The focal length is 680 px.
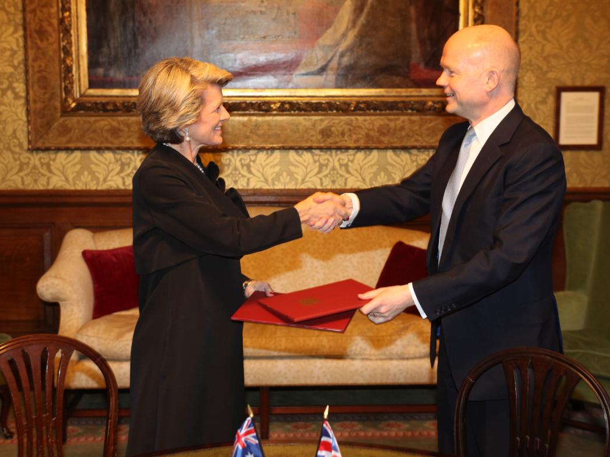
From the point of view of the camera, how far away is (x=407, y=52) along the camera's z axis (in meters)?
4.67

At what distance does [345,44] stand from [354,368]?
7.24ft

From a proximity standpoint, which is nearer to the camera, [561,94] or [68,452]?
[68,452]

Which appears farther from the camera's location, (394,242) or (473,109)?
(394,242)

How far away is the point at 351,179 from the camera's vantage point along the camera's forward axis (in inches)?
189

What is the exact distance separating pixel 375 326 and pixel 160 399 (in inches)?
76.4

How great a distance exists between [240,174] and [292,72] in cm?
79

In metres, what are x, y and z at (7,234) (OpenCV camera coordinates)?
(-2.05, 0.04, 4.72)

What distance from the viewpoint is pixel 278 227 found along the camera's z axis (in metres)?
2.30

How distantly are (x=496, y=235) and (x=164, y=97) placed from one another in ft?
3.83

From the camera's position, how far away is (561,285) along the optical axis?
16.4 ft

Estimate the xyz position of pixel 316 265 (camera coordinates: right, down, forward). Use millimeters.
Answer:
(77, 245, 4500)

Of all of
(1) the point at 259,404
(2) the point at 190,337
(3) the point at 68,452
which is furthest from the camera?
(1) the point at 259,404

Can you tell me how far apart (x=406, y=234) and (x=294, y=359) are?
1.28m

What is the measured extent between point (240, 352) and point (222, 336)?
0.41 feet

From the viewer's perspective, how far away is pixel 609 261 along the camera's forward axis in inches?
163

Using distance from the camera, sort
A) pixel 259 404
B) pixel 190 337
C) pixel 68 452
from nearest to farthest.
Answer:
pixel 190 337, pixel 68 452, pixel 259 404

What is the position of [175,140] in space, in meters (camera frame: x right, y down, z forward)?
(-0.44, -0.30, 2.32)

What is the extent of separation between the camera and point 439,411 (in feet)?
7.97

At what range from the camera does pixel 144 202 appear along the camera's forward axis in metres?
2.24

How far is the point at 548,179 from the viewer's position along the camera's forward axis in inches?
83.8

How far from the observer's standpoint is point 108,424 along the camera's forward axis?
71.6 inches

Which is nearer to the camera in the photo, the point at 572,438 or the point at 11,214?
the point at 572,438
